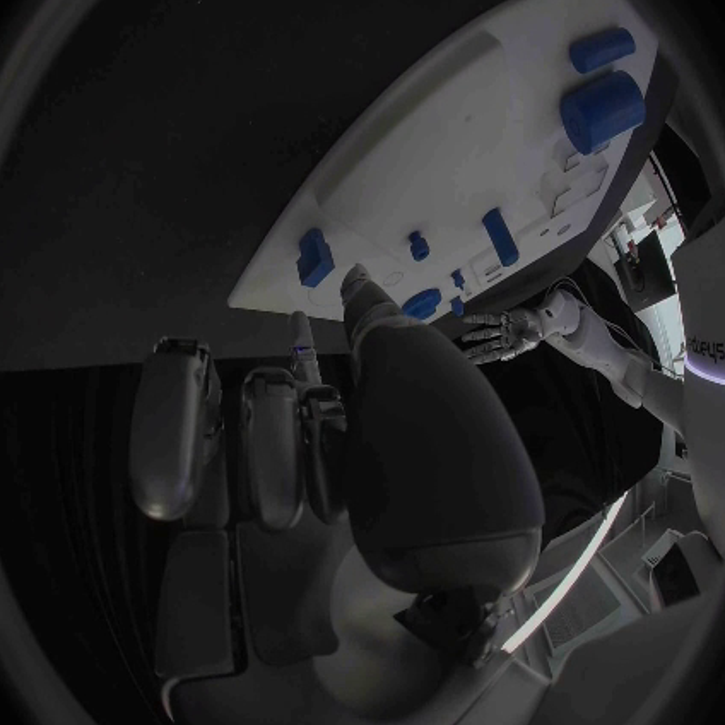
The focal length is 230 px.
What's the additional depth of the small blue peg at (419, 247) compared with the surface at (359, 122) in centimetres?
Around 6.2 cm, I think.
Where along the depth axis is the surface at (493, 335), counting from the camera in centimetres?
It's about 49.3 cm away.
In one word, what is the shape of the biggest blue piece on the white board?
Cylinder
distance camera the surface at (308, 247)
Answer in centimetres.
I'd estimate 13.3 cm.
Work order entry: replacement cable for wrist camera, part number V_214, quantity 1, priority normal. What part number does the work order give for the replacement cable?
V_214
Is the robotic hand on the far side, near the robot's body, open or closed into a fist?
Open, fingers extended
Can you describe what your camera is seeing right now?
A dark robotic hand reaches toward a white board holding several blue pieces, with another robotic hand and part of a robot's body visible to the right.
